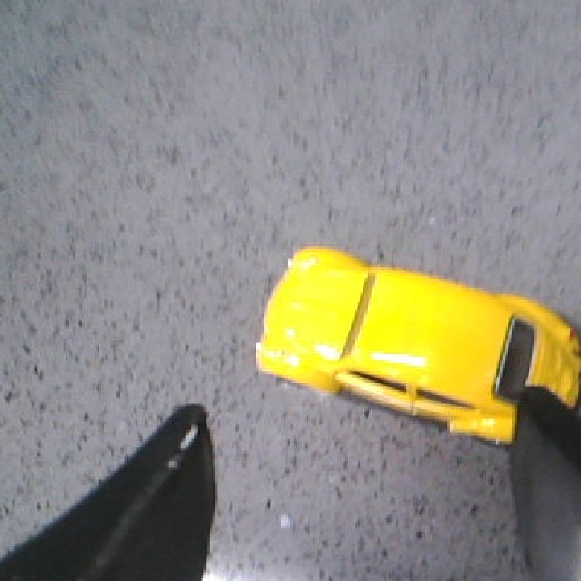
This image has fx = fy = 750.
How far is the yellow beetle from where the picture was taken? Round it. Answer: The depth is 22 cm.
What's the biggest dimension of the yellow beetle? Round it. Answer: Around 10 cm long.
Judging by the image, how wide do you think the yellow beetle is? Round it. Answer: Roughly 4 cm.
